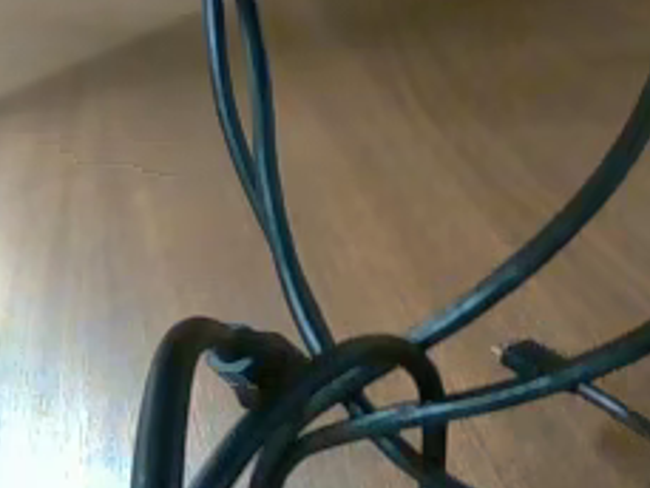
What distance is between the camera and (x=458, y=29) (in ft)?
2.218

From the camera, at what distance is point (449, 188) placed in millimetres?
512

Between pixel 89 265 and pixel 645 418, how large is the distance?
1.094 ft

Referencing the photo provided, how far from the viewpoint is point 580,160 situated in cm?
49.7

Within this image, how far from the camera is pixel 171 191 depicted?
60.6 centimetres

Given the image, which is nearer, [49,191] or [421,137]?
[421,137]

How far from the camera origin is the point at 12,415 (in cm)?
45.1

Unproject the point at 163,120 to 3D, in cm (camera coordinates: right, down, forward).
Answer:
(-12.5, -9.4, 70.4)

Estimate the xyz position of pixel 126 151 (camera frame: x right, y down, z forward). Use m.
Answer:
(-0.148, -0.068, 0.679)

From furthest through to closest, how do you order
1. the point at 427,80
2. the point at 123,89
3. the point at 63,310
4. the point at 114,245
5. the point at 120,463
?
the point at 123,89
the point at 427,80
the point at 114,245
the point at 63,310
the point at 120,463

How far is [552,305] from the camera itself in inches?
16.19

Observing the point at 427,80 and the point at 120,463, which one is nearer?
the point at 120,463

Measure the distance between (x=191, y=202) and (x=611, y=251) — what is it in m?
0.259

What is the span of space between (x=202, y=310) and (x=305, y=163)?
0.460ft

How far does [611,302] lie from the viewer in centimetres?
40.3

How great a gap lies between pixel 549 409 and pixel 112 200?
0.357 meters

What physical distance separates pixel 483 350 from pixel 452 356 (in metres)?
0.013

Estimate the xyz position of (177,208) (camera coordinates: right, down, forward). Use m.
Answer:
(-0.095, -0.022, 0.584)

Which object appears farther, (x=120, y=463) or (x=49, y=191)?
(x=49, y=191)

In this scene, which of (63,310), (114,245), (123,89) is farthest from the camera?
(123,89)

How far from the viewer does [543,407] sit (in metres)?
0.364

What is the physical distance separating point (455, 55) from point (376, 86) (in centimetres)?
5.4

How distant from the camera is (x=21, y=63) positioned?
34.12 inches
